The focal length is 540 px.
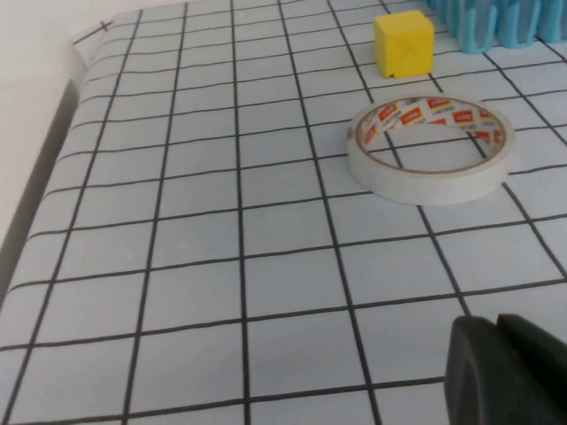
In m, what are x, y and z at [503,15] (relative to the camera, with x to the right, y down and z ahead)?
(0.168, -0.157, 0.420)

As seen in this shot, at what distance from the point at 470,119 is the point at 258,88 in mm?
174

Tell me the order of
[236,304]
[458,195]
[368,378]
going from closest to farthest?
[368,378]
[236,304]
[458,195]

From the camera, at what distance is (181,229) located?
1.019 ft

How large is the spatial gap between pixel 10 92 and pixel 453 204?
584mm

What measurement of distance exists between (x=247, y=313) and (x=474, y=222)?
0.423ft

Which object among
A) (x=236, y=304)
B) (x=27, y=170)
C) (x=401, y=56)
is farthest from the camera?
(x=27, y=170)

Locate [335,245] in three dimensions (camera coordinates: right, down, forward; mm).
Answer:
(26, 15, 285)

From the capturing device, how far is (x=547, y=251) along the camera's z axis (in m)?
0.265

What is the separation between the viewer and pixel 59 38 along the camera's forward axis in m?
0.664

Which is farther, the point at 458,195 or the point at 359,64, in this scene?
the point at 359,64

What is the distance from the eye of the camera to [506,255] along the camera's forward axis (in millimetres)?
266

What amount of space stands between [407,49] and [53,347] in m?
0.313

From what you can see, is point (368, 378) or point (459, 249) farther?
point (459, 249)

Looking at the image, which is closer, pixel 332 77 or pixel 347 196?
pixel 347 196

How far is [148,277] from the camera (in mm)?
283

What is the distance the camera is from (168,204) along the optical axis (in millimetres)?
332

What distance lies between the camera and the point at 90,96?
1.519 ft

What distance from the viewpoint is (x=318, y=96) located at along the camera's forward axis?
1.371 ft

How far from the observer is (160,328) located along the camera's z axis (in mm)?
255

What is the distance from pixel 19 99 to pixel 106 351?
0.505 m

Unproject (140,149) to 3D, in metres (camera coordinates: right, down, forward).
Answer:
(-0.104, -0.049, 0.386)

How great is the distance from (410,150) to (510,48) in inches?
6.46
